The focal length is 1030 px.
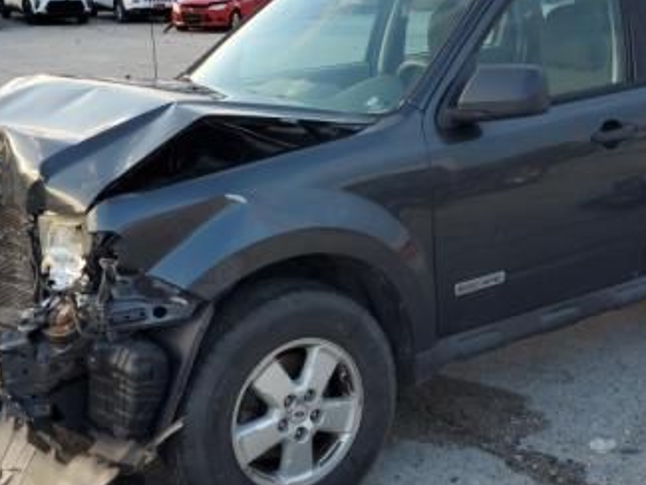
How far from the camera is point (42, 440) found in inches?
131

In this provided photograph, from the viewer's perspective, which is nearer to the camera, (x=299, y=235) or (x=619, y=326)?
(x=299, y=235)

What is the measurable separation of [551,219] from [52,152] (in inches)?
76.7

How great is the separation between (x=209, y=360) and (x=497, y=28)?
1.77 meters

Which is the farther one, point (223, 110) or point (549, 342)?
point (549, 342)

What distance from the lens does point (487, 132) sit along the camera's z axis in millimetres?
3884

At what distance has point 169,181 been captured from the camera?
10.7 ft

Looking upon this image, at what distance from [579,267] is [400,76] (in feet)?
3.64

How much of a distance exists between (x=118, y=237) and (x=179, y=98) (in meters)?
0.80

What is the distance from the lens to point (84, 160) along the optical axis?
10.8 ft

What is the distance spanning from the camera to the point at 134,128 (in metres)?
3.38

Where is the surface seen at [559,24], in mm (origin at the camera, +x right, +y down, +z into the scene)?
(976, -898, 4219)

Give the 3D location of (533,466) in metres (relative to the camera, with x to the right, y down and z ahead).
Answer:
(0.81, 0.86, 3.96)

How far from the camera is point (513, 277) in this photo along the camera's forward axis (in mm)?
4040

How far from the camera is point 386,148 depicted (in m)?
3.62

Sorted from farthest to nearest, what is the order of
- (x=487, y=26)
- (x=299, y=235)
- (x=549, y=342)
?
(x=549, y=342), (x=487, y=26), (x=299, y=235)

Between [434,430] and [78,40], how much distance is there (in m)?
22.1

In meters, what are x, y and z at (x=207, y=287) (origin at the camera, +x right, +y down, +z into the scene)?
(-0.35, 0.14, 3.16)

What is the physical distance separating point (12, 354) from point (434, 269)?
1511 millimetres

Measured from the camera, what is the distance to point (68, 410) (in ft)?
10.6

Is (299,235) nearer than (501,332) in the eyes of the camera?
Yes

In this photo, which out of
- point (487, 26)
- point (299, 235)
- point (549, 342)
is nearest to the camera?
point (299, 235)

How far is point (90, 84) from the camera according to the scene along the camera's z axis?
13.1 feet
